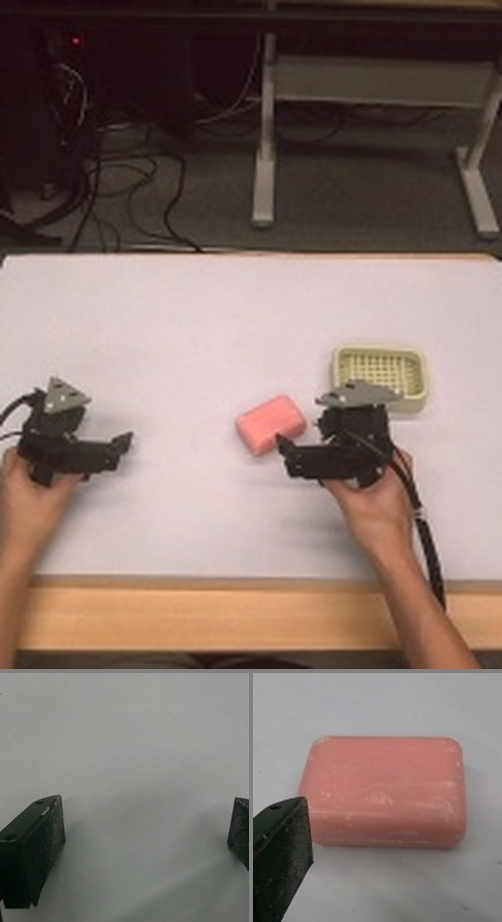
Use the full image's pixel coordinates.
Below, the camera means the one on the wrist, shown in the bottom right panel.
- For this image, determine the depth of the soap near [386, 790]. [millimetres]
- 136mm
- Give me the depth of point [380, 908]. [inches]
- 5in
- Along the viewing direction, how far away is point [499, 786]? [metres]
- 0.16m
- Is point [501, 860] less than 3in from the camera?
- No
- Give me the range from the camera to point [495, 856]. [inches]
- 6in
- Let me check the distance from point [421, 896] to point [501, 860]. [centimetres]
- 4cm
